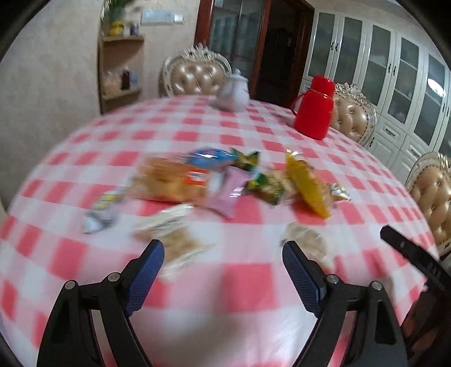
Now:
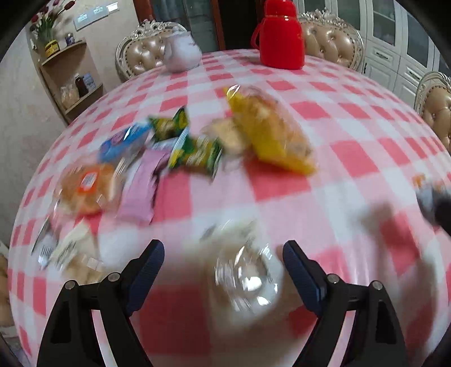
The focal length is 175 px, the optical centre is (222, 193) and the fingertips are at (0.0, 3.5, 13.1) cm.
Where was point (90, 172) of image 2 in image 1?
[195, 171]
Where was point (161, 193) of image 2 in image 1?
[238, 204]
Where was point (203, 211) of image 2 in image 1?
[270, 223]
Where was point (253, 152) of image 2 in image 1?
[300, 197]
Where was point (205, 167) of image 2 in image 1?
[273, 197]
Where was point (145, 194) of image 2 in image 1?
[231, 201]
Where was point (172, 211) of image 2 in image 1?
[247, 217]
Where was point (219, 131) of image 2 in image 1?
[279, 177]
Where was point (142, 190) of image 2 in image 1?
[229, 197]
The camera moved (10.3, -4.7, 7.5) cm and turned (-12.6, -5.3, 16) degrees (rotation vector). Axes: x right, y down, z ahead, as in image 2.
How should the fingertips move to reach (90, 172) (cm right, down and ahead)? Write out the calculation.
Match in image 1: (195, 171)
Lens distortion: too large to triangulate
Depth by eye ~ 13.9 cm
Right of the camera ~ -13.4 cm
Down from the camera ~ -2.2 cm
Offset = (right, down, depth) - fingertips = (-13.4, -2.2, 13.9) - (0.0, 3.5, 13.1) = (-13.4, -5.7, 0.8) cm
Between the fingers? no
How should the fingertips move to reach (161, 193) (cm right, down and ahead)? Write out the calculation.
Match in image 1: (238, 204)
Lens distortion: small
With the camera's turn undone = (238, 204) rotated by (12.6, 5.3, -16) degrees = (252, 158)
Disparity in x = 252 - 161 = 91 px
Pixels from centre = 252 - 222 = 30 px
Depth = (focal length * move right - pixels from centre * move ahead) / disparity = (175 * 10.3 - 30 * 7.5) / 91 = (1802.5 - 225) / 91 = 1577.5 / 91 = 17.3 cm
Right of the camera ~ -6.4 cm
Down from the camera ~ 0.0 cm
Offset = (right, down, depth) - fingertips = (-6.4, 0.0, 17.3) - (0.0, 3.5, 13.1) = (-6.4, -3.5, 4.2) cm
Between the fingers? no
